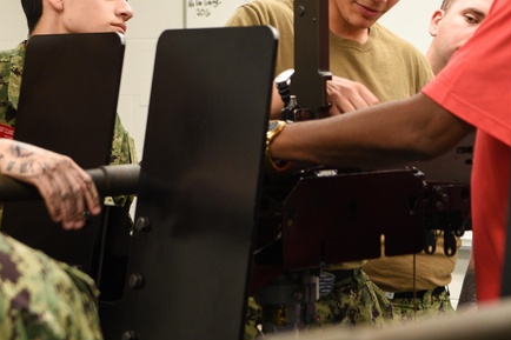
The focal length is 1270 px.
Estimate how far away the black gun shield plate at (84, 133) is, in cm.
190.1
